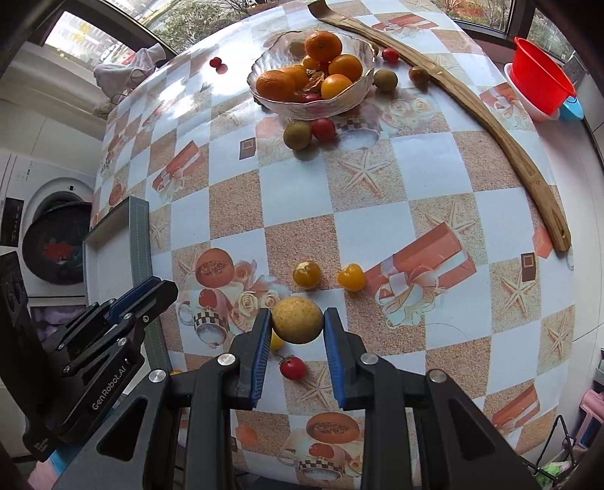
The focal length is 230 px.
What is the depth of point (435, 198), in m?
0.169
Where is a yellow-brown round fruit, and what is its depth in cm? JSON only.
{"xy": [296, 317], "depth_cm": 10.9}
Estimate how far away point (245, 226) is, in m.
0.226
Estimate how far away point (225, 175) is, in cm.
23.9
